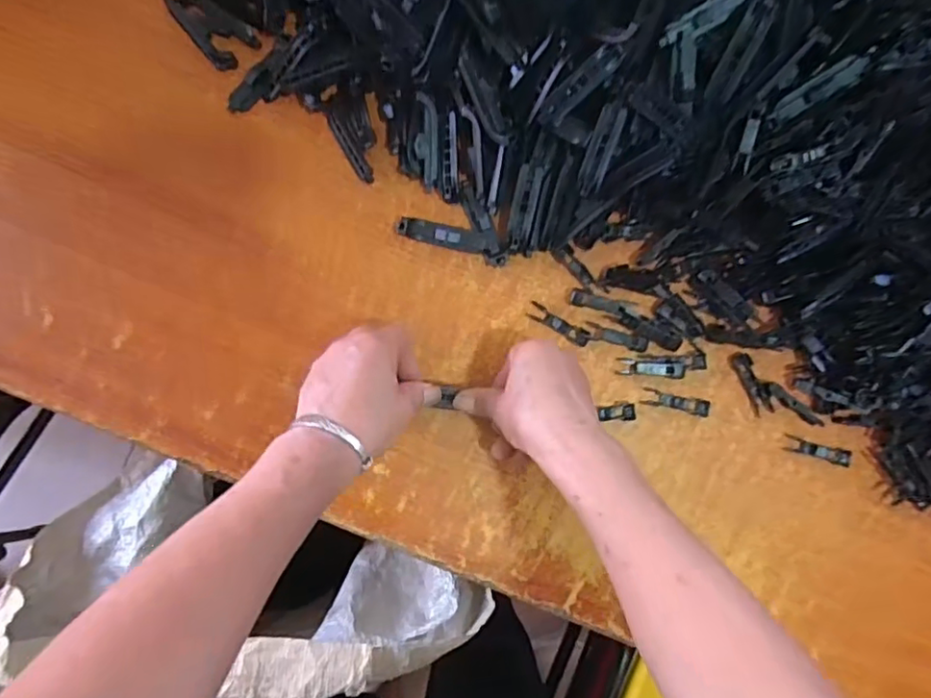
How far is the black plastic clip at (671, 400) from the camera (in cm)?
50.0
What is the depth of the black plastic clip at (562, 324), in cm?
49.9
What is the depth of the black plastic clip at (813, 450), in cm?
50.7
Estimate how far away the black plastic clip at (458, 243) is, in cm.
49.5
